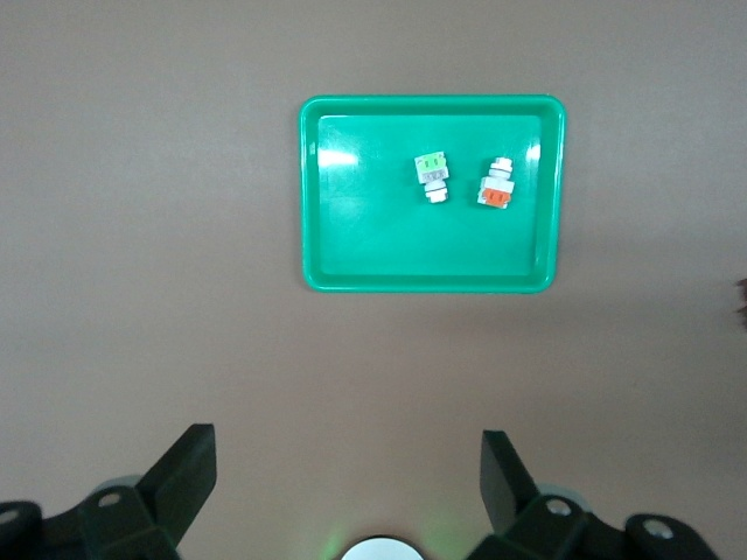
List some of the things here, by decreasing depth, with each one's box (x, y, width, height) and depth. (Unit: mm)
green plastic tray: [299, 94, 266, 199], 620 mm
small white plastic connector: [477, 158, 38, 51], 576 mm
small white plastic connector: [414, 152, 35, 51], 574 mm

